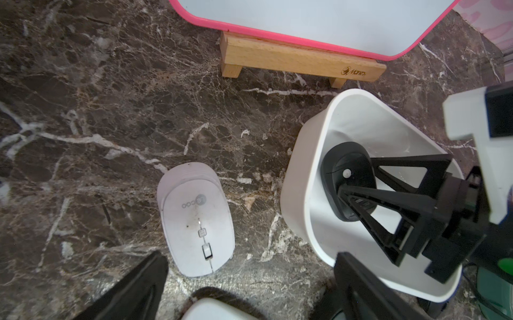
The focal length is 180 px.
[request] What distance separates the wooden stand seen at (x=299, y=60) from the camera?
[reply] around 0.171 meters
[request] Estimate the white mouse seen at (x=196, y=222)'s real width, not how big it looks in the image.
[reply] around 0.056 meters
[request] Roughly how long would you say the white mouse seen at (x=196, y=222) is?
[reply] around 0.098 meters
